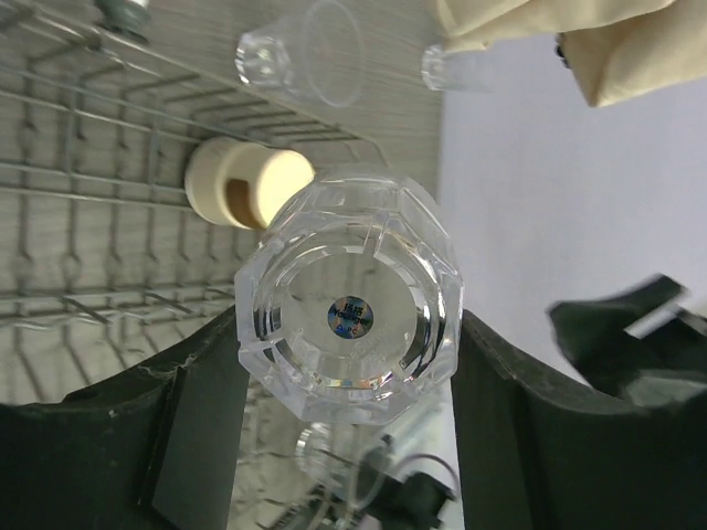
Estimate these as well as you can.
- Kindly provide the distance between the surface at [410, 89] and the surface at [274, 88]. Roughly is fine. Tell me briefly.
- About 279 mm.
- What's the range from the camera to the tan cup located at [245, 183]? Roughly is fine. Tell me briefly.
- 319 mm, roughly.
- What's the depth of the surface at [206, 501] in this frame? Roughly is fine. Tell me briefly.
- Roughly 98 mm.
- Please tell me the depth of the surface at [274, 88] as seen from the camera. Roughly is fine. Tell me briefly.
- I'd estimate 429 mm.
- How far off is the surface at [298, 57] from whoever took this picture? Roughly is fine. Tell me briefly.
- Maybe 383 mm.
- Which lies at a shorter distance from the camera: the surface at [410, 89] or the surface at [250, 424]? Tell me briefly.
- The closer one is the surface at [250, 424].
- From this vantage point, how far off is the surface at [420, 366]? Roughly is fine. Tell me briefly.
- The depth is 122 mm.
